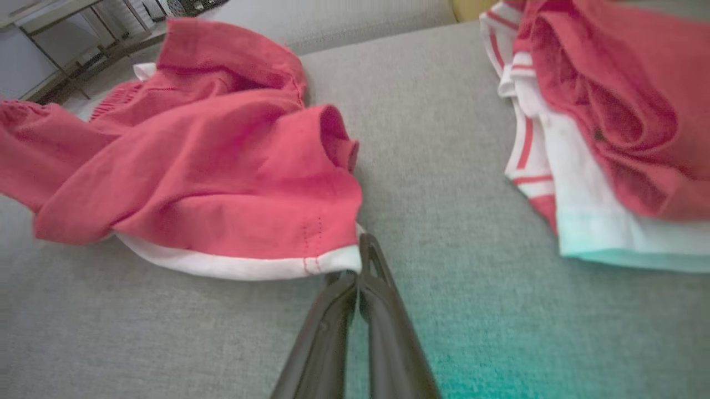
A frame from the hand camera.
Of the spot at <360, 148> and the spot at <401, 330>, the one in front from the camera's view is the spot at <401, 330>.
Checking the spot at <202, 134> against the spot at <646, 295>, the one with less depth is the spot at <646, 295>.
The nearer to the camera, of the spot at <564, 109> and the spot at <72, 39>, is the spot at <564, 109>.
